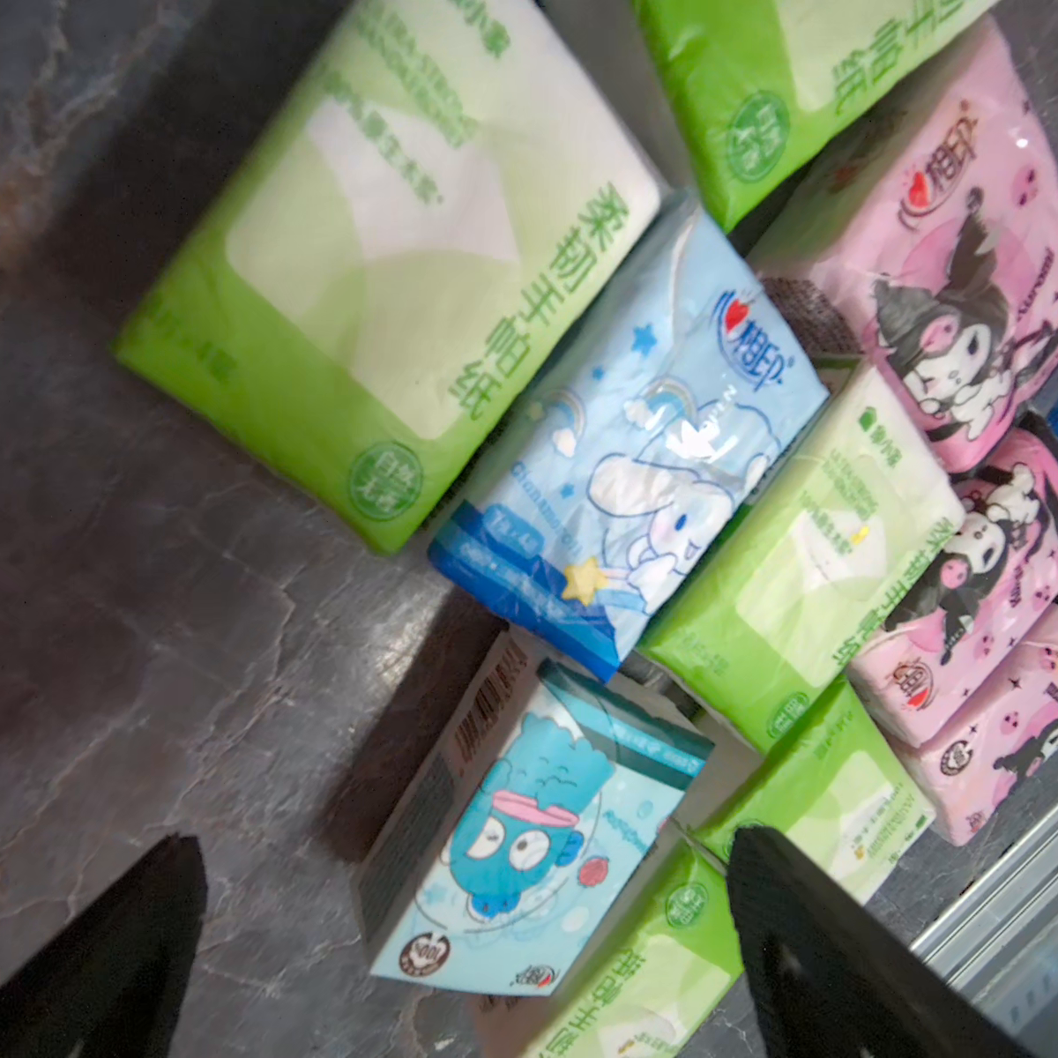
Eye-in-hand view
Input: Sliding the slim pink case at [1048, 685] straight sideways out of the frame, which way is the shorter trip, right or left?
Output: Right
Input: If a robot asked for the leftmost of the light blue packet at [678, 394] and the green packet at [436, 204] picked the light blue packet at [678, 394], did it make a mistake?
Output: Yes
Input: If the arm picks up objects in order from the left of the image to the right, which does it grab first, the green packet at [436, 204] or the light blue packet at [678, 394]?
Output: The green packet
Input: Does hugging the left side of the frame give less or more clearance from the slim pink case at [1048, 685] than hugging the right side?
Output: More
